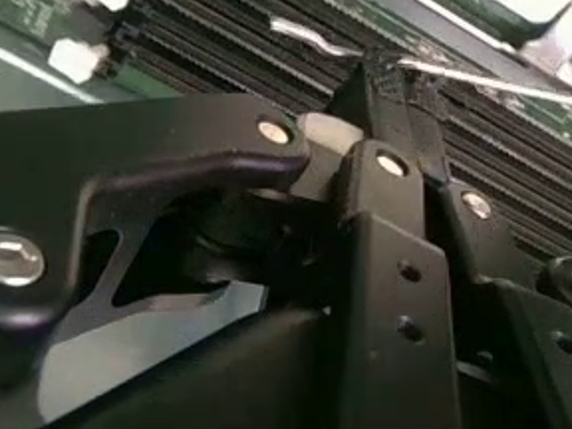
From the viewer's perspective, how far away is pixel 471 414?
0.285 feet

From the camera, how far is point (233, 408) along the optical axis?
2.89 inches

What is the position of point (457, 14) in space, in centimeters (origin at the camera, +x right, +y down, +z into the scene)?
(3.6, -4.2, 16.0)

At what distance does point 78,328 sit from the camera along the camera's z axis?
0.095 m

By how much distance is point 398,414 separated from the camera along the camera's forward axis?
71 millimetres

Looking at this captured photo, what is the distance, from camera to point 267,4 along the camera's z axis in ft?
0.547

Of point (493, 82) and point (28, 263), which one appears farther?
point (493, 82)

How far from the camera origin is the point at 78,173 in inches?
3.36

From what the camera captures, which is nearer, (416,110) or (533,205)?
(416,110)

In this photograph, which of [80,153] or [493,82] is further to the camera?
[493,82]

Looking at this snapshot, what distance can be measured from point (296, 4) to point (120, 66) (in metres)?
0.040

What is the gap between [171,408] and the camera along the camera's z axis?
0.231 feet

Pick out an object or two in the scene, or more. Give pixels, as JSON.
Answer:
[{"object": "thin wire locking lever", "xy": [535, 92]}]

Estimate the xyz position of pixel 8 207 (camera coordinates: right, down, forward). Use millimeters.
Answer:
(-26, -1, 77)

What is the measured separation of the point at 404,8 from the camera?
16.3cm

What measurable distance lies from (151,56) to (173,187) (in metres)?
0.088

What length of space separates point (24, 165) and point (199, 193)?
2.7 cm

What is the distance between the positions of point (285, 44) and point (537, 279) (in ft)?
0.265
